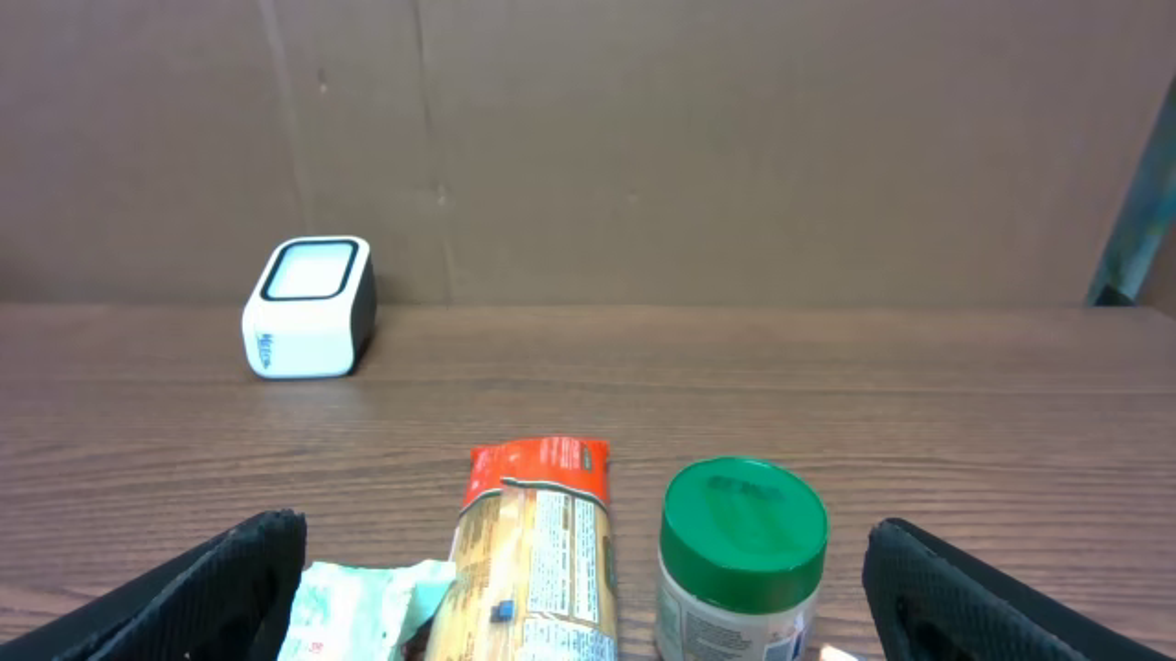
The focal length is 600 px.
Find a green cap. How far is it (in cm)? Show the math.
Position in the image: (745, 520)
Edge pixels: (663, 522), (826, 548)
Size in the image = sqrt((826 - 663)^2 + (548 - 522)^2) = 165 px
Physical size: about 6.1 cm
Depth = focal length * physical size / size in the image = 600 * 6.1 / 165 = 22.2 cm
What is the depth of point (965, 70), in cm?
51.8
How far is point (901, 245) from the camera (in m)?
0.589
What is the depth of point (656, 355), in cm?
53.2
